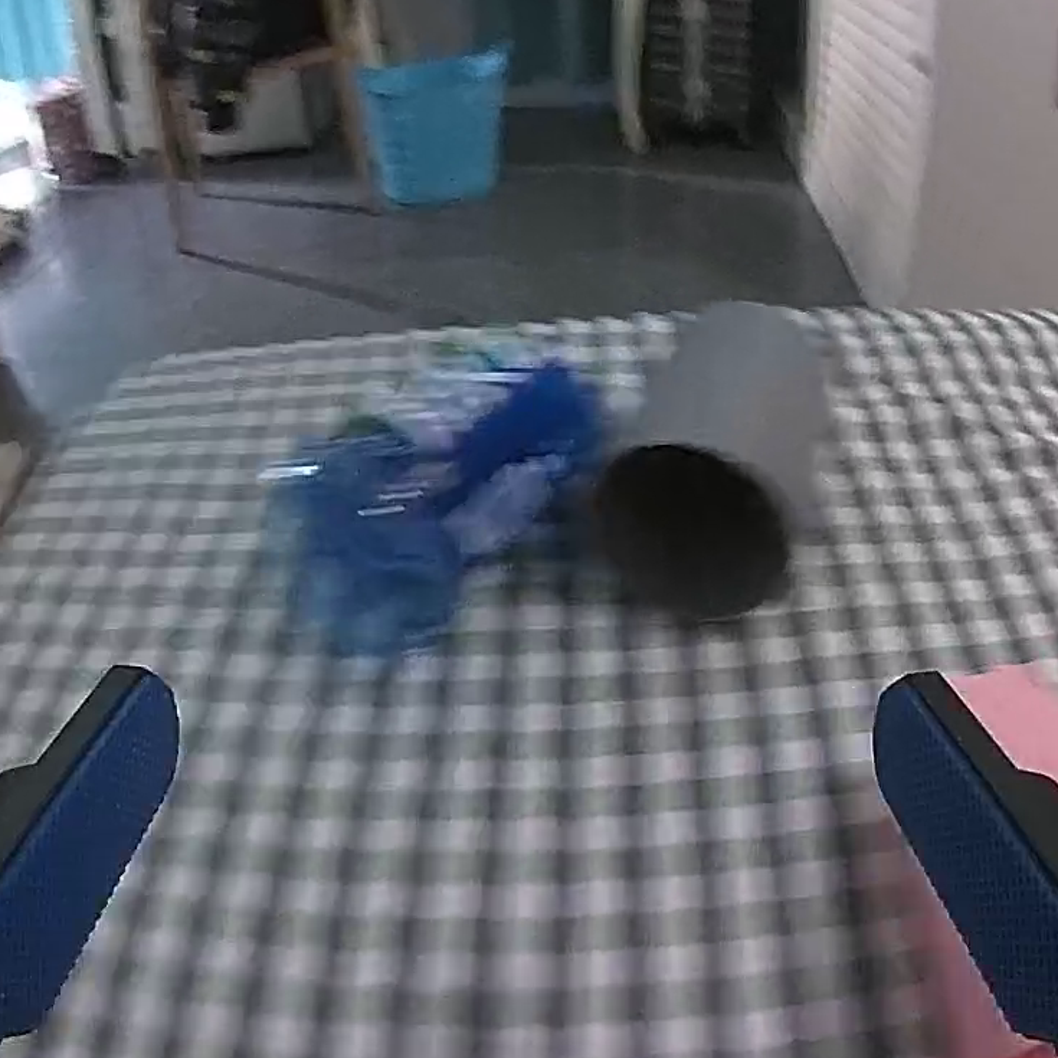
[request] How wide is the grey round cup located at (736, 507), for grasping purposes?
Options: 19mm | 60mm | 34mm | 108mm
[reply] 60mm
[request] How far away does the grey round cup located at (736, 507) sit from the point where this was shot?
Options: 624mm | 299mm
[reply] 299mm
